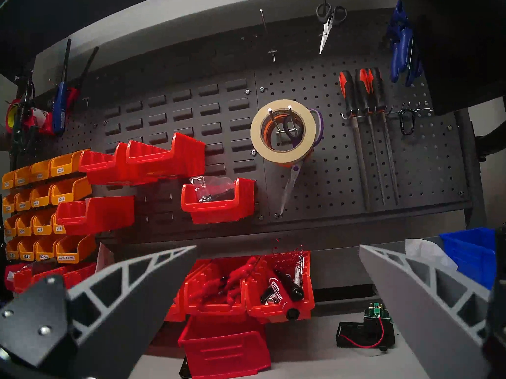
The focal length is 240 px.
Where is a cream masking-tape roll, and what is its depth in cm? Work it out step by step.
Position in the image: (261, 123)
Endpoints: (252, 121), (314, 141)
Apparent size = sqrt((314 - 252)^2 + (141 - 121)^2) = 65 px
Real size: about 11.6 cm
Depth = focal length * real size / apparent size = 240 * 11.6 / 65 = 42.8 cm
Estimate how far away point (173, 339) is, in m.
0.470
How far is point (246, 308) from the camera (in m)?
0.356
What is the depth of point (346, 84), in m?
0.510
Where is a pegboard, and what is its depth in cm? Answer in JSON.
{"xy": [150, 96], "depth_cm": 60.3}
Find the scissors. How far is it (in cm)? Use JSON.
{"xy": [329, 15], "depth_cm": 44.5}
